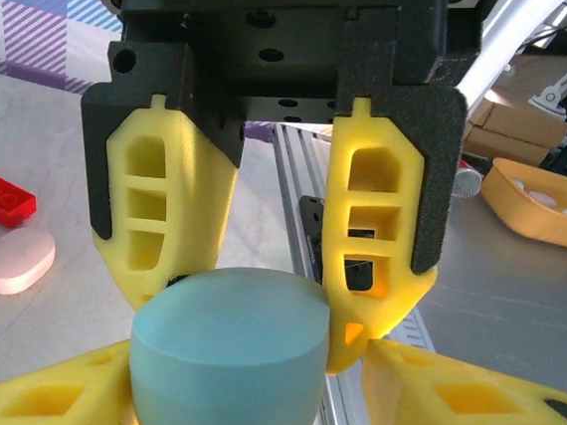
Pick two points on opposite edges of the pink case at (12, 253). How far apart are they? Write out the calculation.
Real span ~ 4.5 cm
Edge pixels: (0, 238), (35, 282)
Span in the image = sqrt((35 - 0)**2 + (282 - 238)**2) = 56 px
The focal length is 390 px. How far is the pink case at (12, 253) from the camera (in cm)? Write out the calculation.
Depth = focal length * real span / span in the image = 390 * 4.5 / 56 = 31.3 cm
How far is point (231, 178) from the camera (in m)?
0.126
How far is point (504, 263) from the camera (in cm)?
57.4
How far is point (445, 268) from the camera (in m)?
0.517
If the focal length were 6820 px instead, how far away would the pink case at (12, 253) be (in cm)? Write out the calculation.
Depth = focal length * real span / span in the image = 6820 * 4.5 / 56 = 548.0 cm
